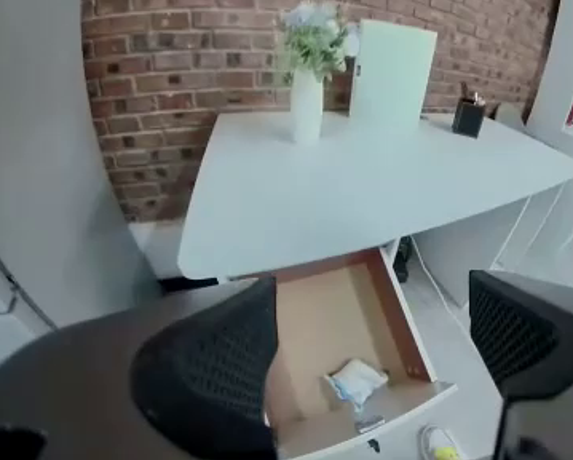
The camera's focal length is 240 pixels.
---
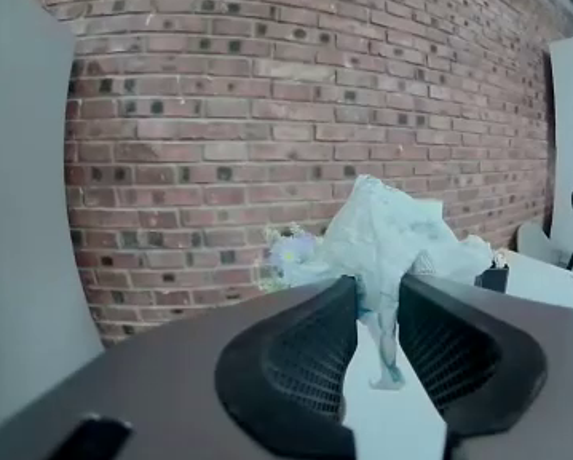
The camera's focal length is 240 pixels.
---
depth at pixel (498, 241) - 921 millimeters.
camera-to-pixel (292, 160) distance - 684 millimeters.
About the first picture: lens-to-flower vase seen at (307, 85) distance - 460 millimeters.
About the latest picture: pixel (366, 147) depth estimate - 696 millimeters.
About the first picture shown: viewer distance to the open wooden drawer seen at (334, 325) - 514 millimeters.
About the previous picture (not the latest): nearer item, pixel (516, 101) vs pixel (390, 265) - Pixel (390, 265).
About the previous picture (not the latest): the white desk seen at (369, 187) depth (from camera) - 417 millimeters.
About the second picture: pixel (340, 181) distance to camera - 719 millimeters.
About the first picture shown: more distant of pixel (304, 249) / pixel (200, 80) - Pixel (200, 80).
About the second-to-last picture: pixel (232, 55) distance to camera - 617 millimeters.
